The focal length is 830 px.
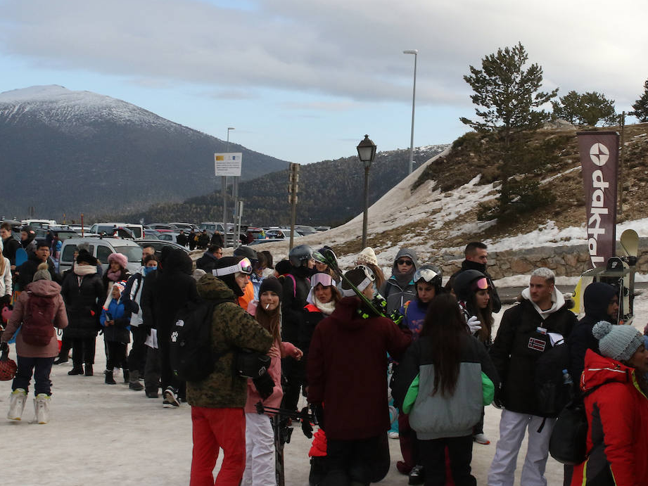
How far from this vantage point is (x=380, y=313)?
5.66 metres

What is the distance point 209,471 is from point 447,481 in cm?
191

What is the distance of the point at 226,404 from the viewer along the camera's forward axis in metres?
5.48

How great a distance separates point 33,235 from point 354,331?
12.7m

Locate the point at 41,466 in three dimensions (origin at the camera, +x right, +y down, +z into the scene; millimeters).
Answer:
(-2431, 1934, 7324)

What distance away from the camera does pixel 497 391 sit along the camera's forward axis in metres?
5.93

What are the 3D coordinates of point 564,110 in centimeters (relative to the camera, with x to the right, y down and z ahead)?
(1476, -813, 4991)

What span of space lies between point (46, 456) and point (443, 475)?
4019mm

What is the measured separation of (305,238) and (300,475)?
3505 centimetres

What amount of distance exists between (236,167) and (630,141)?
2097 centimetres

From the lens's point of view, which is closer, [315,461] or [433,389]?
[433,389]

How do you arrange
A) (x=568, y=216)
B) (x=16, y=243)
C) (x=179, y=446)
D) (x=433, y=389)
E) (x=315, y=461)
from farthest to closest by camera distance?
(x=568, y=216)
(x=16, y=243)
(x=179, y=446)
(x=315, y=461)
(x=433, y=389)

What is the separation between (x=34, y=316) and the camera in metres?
8.97

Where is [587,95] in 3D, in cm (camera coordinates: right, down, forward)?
(1575, -883, 4846)

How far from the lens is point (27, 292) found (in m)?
9.11

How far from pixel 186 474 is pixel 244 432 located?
5.88 feet

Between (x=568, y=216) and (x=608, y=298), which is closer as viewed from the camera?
(x=608, y=298)

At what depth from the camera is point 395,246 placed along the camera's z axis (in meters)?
30.5

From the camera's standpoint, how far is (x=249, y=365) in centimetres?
552

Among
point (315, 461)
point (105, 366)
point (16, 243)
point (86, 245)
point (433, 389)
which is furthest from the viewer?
point (86, 245)

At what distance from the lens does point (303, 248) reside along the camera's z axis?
8660 millimetres

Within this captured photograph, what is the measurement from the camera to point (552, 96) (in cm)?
3079

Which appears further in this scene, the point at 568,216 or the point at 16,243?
the point at 568,216
